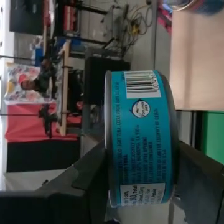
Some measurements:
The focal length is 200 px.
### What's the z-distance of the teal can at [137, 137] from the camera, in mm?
86

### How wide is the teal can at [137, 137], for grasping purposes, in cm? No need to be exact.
3

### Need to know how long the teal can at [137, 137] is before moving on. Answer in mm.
66

